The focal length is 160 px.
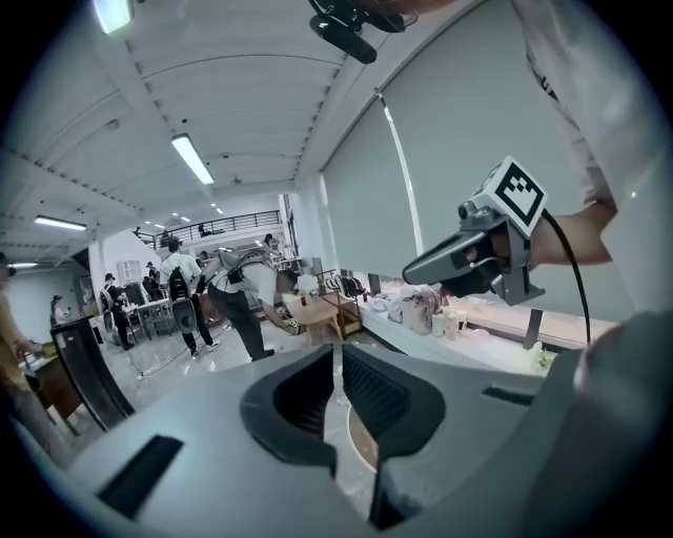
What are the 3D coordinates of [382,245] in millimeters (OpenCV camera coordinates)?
(500, -232, 1687)

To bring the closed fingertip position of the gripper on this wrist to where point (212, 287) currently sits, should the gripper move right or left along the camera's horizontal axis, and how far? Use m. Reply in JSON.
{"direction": "left", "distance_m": 1.169}

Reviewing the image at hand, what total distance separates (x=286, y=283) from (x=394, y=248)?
1186mm

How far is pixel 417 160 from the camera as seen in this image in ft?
3.413

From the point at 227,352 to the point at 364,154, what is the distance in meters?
3.180

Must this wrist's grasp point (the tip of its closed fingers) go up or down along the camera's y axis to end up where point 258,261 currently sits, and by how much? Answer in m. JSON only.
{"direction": "up", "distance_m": 0.103}

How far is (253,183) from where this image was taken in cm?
312.7

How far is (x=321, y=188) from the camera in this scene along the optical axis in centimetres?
271.4

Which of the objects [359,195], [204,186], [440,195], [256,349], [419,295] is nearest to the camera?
[440,195]

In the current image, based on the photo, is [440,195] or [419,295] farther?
[419,295]

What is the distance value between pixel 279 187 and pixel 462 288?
13.191 ft

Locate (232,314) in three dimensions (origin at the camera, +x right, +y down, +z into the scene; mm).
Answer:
(-978, 457, 1305)

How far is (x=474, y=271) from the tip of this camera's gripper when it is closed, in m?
0.186

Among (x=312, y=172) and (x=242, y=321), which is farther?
(x=312, y=172)

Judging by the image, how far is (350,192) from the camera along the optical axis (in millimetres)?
2005

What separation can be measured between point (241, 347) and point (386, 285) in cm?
232.7

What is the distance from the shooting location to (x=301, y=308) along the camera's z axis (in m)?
2.040

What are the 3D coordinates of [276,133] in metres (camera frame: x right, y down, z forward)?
(-0.872, -1.915, 1.803)

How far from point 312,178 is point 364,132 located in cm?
141.5

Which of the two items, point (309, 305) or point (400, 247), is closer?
point (400, 247)

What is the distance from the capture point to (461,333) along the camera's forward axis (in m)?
0.939

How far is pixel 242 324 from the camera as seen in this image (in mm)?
1354

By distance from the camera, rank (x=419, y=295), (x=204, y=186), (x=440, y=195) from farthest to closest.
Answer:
(x=204, y=186) → (x=419, y=295) → (x=440, y=195)

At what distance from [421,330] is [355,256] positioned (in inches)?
53.57

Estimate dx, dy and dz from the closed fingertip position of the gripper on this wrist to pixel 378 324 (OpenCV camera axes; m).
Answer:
(0.454, 0.592, 1.564)

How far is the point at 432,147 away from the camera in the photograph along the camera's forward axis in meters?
0.895

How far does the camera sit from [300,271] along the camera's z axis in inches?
154.84
